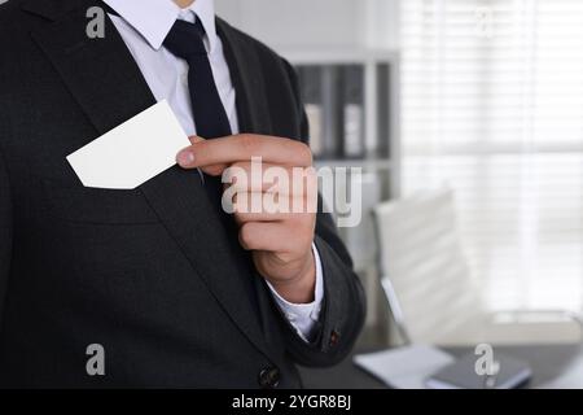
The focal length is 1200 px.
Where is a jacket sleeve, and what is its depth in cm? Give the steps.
Location: (336, 287)
Edges: (284, 61), (336, 362)
Span in the image = √((336 − 284)² + (362 − 61)²) = 305 px
Actual span ≈ 28.2 cm
Depth = focal length × actual span / span in the image = 1200 × 28.2 / 305 = 111.0 cm
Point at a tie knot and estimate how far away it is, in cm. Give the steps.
Location: (185, 39)
Edges: (166, 47), (204, 33)
Span in the image = √((204 − 166)² + (47 − 33)²) = 40 px
Actual span ≈ 3.6 cm
Depth = focal length × actual span / span in the image = 1200 × 3.6 / 40 = 108.0 cm
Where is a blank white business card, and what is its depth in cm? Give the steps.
Location: (131, 151)
Edges: (79, 177), (180, 126)
Span in the image = √((180 − 79)² + (177 − 126)²) = 113 px
Actual span ≈ 8.8 cm
Depth = focal length × actual span / span in the image = 1200 × 8.8 / 113 = 93.5 cm
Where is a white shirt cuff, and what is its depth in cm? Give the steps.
Location: (303, 310)
Edges: (298, 335), (315, 245)
Span in the image = √((315 − 298)² + (335 − 245)²) = 92 px
Actual span ≈ 8.2 cm
Depth = focal length × actual span / span in the image = 1200 × 8.2 / 92 = 107.0 cm
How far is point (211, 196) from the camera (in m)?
1.031
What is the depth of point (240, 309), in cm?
103.1
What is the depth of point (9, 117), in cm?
96.7
